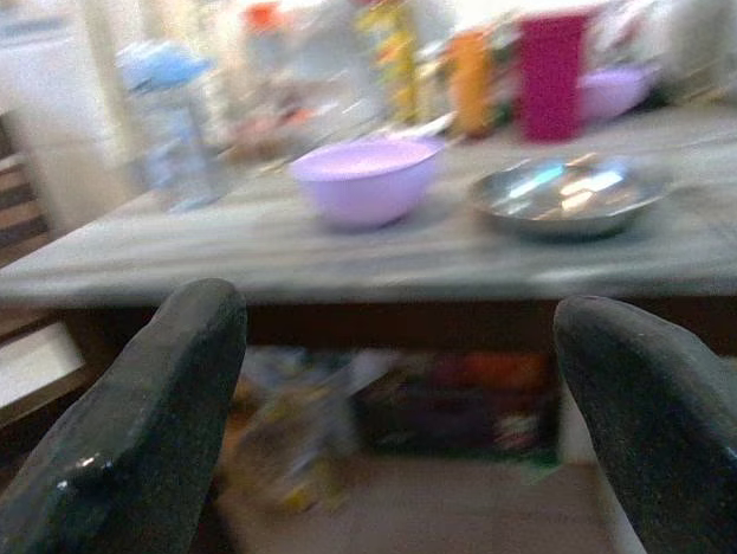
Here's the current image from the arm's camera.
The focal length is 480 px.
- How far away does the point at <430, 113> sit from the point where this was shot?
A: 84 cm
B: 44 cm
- A
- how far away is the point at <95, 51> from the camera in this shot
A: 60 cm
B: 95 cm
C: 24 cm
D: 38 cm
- B
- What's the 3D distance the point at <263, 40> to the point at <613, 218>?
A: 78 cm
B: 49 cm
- A
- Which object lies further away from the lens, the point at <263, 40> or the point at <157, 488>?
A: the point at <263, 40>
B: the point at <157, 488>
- A
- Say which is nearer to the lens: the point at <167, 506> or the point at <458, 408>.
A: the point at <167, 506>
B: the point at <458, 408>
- A
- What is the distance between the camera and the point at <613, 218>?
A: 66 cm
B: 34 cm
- B
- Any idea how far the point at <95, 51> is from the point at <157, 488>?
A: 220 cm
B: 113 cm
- B
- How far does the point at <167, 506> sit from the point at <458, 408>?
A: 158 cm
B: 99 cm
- B
